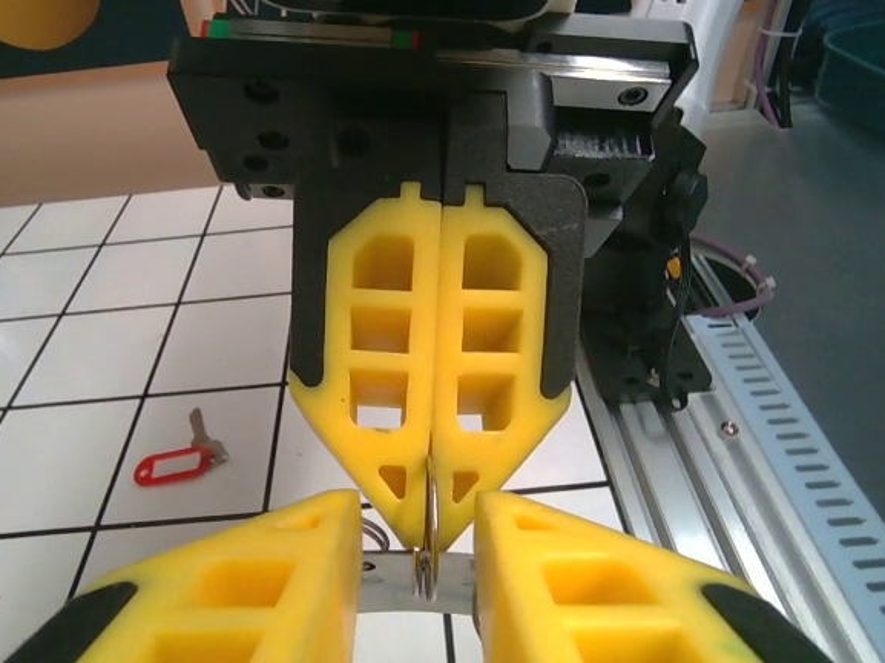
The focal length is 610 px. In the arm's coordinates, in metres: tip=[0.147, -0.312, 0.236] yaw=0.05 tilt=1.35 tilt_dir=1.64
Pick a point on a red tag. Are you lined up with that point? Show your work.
Red tag: at (144, 470)
Where the gripper would land if lowered vertically: (429, 582)
Gap right in the picture ≈ -0.190 m
Gap up in the picture ≈ 0.174 m
Picture right, in the arm's axes = (cos(yaw), sin(yaw)) = (cos(0.05), sin(0.05)) = (0.999, 0.050)
Picture up, in the arm's axes = (-sin(yaw), cos(yaw)) = (-0.050, 0.999)
Move = gap right × picture right + gap up × picture up = -0.190 × (0.999, 0.050) + 0.174 × (-0.050, 0.999) = (-0.199, 0.164) m
Target = tip + move = (0.147, -0.312) + (-0.199, 0.164) = (-0.052, -0.148) m
Distance to move = √((-0.199)² + 0.164²) = 0.258 m
Lined up (within 0.02 m)? 0.258 ≥ 0.02, so no
